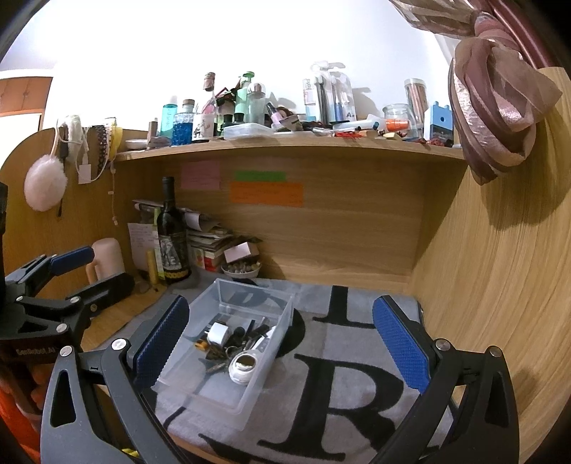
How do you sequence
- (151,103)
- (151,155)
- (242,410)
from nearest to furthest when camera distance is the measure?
1. (242,410)
2. (151,155)
3. (151,103)

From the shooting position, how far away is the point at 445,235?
1.030 feet

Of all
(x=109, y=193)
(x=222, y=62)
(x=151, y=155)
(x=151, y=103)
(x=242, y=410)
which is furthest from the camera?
(x=151, y=103)

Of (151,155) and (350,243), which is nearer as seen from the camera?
(151,155)

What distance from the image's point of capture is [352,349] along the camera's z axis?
318 mm

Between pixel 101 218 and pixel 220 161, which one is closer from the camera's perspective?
pixel 101 218

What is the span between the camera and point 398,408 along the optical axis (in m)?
0.19

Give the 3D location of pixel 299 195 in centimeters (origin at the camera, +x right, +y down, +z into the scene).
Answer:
(4.6, -9.8, 51.5)

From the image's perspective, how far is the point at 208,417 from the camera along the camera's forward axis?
18.2 cm

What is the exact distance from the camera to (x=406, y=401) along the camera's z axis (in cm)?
19.5

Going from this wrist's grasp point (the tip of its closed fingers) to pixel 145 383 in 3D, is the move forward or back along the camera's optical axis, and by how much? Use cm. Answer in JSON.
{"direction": "back", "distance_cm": 7.4}

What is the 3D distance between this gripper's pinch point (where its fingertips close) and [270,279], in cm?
41.3

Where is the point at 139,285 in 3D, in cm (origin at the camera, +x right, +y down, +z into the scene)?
(-37.5, 12.8, 49.0)

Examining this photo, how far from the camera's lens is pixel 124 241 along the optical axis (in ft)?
1.55

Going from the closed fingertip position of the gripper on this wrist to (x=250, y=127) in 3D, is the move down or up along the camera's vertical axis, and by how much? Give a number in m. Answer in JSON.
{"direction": "up", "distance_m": 0.192}

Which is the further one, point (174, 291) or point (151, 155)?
point (174, 291)

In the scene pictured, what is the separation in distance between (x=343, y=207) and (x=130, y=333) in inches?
20.90

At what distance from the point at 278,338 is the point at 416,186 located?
0.44m

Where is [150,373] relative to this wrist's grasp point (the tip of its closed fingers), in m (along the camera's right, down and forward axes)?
(-0.050, 0.014, -0.070)

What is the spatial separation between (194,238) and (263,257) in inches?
7.40

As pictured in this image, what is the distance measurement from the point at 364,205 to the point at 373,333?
11.15 inches

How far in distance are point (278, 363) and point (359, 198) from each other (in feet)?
1.26

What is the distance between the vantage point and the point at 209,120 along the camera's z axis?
1.157 feet

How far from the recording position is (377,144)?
0.858 ft

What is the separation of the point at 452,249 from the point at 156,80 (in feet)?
3.24

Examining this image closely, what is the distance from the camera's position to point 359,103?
439 mm

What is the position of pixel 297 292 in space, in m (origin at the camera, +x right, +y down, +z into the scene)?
(0.041, 0.126, 0.491)
